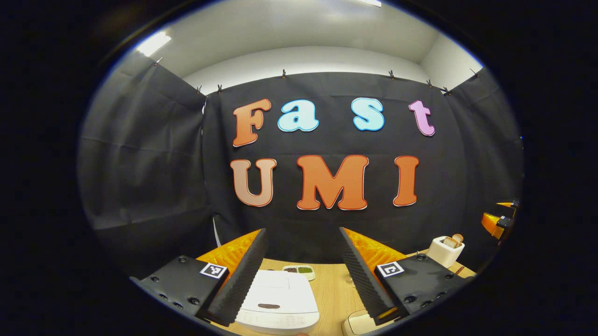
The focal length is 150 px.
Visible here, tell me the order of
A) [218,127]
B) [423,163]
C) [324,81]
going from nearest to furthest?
[423,163]
[324,81]
[218,127]

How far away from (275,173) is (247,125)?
409 mm

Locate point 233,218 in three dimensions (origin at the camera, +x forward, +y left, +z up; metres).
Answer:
(0.929, 0.465, -0.391)

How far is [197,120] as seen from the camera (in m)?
0.878

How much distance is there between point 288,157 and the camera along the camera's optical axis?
0.769 m

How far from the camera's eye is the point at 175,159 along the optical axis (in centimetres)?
64.7

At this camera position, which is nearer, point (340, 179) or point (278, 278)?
point (278, 278)

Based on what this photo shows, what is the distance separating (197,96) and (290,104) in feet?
2.625

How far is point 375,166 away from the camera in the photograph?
2.098 feet

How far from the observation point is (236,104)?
3.044 ft

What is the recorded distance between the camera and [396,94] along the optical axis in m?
0.633

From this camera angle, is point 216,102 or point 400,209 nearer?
point 400,209

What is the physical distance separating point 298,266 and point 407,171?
0.783 metres

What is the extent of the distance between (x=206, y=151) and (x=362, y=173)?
101.8 cm

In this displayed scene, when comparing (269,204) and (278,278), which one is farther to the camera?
(269,204)

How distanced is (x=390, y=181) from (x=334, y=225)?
0.366m

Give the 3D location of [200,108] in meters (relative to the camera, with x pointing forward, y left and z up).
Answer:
(0.907, 0.797, 0.553)

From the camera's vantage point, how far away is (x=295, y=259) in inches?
28.96

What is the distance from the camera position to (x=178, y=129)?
2.238ft

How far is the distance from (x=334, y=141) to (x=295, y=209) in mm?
442

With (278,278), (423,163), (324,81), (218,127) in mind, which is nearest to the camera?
(278,278)

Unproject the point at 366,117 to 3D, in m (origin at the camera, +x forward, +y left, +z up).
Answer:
(0.677, -0.348, 0.307)

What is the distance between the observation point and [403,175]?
582 millimetres
